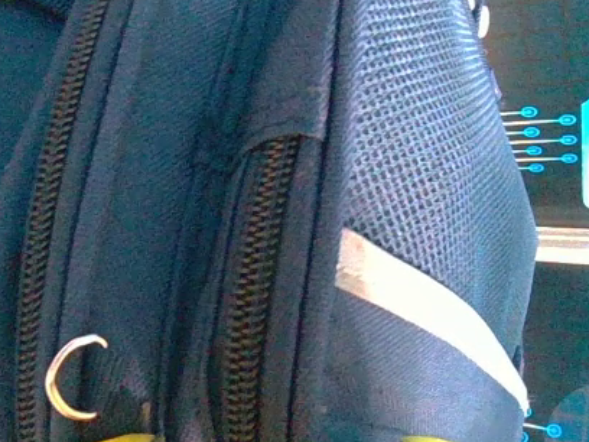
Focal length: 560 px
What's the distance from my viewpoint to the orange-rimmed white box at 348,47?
No orange-rimmed white box in view, so I can't say.
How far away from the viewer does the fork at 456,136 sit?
I don't see the fork anywhere in the frame.
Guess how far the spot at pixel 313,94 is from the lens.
about 0.087 m
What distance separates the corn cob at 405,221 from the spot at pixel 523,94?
I can't see the corn cob here.
